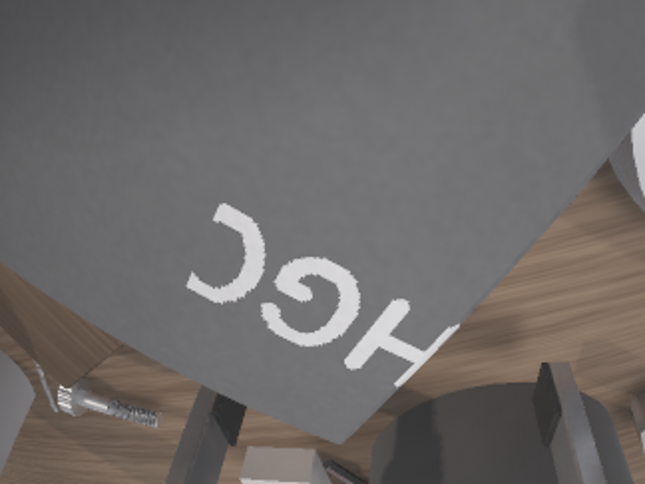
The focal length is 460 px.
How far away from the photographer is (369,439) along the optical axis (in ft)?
0.602

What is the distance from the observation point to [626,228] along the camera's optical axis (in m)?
0.114

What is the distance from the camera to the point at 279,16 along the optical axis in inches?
0.85

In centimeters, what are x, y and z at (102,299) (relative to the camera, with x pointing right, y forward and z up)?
(-1.8, 3.5, -0.5)

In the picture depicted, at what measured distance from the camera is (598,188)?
11.0cm

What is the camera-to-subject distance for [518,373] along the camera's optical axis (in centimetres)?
15.1

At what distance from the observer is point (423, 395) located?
0.164 meters

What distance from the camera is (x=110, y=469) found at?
0.252 m

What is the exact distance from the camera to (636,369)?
0.466 feet

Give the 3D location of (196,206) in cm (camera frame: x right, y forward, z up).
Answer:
(-0.8, 2.9, 0.2)
